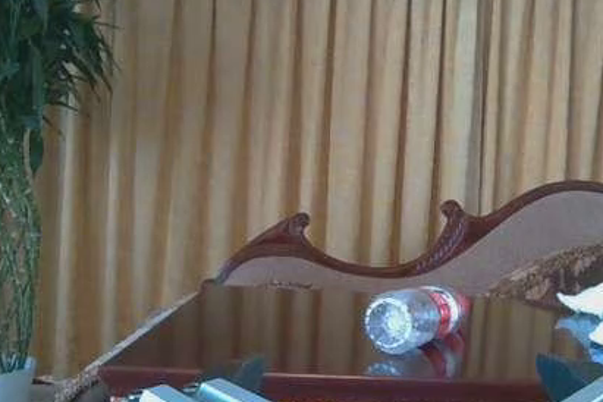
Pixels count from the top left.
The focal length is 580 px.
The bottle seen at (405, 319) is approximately 61 mm in width.
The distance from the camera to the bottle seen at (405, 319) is 574 mm.
